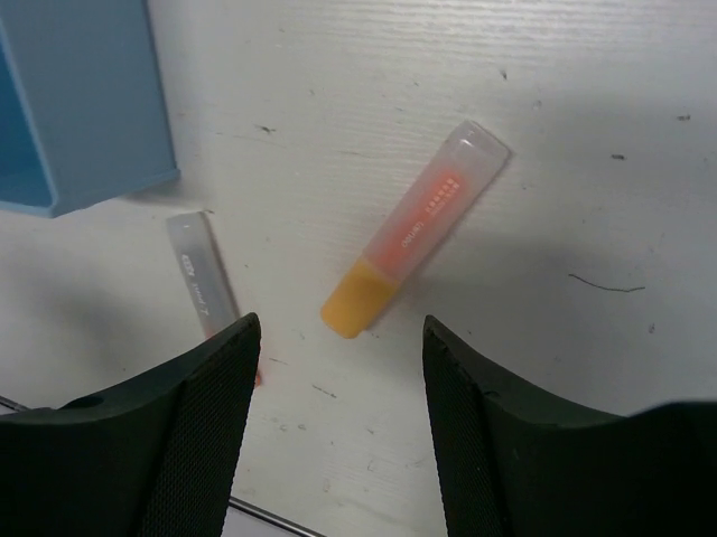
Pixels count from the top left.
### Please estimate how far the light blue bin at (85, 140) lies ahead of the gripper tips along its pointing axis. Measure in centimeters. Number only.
7.6

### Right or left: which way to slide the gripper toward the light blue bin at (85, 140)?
left

